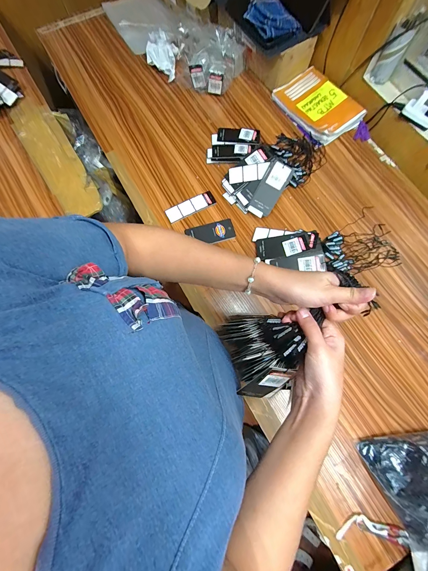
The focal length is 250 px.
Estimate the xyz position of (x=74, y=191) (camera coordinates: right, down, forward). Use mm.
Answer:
(-347, -234, 633)

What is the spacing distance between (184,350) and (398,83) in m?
0.821

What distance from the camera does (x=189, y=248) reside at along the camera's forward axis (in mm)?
325

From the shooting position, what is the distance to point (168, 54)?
2.252ft

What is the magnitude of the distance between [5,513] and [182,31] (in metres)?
0.954

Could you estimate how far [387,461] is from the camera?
0.436 m

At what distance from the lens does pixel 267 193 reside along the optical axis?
0.563 metres

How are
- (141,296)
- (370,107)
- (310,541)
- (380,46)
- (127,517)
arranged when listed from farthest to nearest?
1. (310,541)
2. (370,107)
3. (380,46)
4. (141,296)
5. (127,517)

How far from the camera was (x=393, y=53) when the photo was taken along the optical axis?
553mm

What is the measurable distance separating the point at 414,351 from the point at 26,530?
25.00 inches

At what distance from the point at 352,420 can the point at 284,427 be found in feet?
0.888

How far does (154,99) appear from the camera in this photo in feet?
2.356

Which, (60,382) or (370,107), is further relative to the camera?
(370,107)

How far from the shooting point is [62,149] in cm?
67.3

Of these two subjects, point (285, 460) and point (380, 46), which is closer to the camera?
point (285, 460)

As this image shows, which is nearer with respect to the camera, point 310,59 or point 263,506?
point 263,506

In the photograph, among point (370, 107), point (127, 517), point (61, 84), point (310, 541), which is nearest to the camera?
point (127, 517)

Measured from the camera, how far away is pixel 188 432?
203mm

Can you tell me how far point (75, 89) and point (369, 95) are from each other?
796 millimetres

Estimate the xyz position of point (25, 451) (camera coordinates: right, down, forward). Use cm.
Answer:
(-9.9, 8.7, 13.3)

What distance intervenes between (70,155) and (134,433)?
28.99 inches

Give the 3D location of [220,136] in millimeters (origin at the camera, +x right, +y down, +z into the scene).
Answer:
(17, -388, 660)

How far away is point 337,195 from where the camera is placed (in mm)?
620
